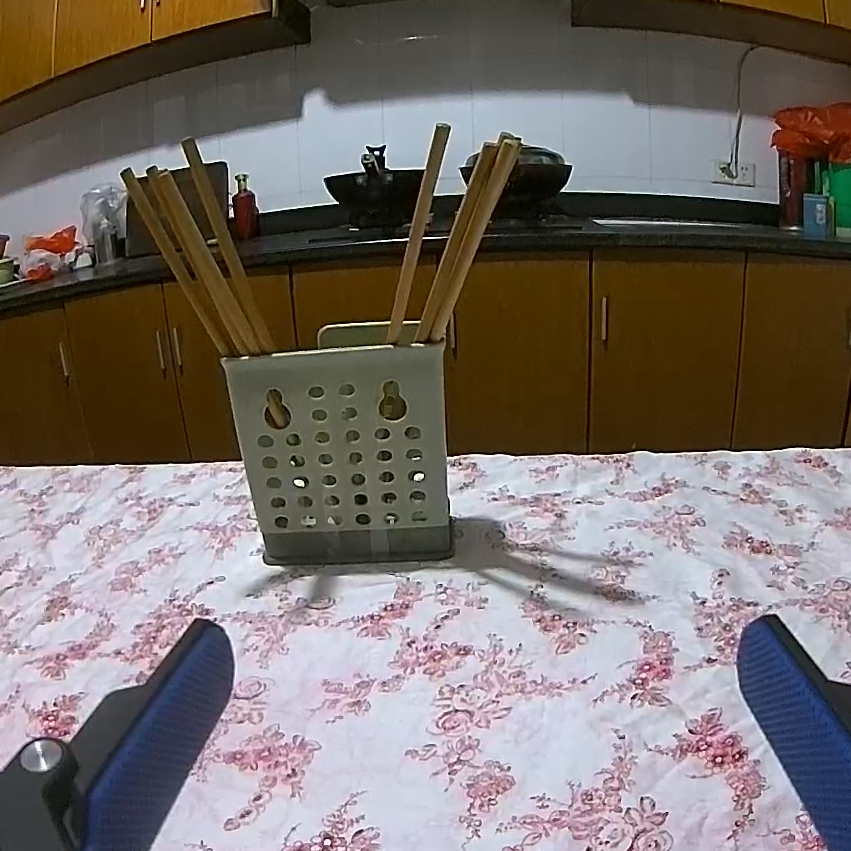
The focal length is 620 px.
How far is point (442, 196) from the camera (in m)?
1.921
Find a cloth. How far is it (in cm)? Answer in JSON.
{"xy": [488, 829], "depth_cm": 21.4}
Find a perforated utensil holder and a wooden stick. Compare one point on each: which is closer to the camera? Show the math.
Perforated utensil holder: at (343, 423), depth ≈ 36.1 cm
Wooden stick: at (193, 157), depth ≈ 27.3 cm
Comparison: 27.3 < 36.1
Closer: wooden stick
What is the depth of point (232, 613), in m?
0.346
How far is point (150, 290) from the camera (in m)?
1.483
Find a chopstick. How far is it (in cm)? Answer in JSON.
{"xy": [132, 184], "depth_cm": 27.7}
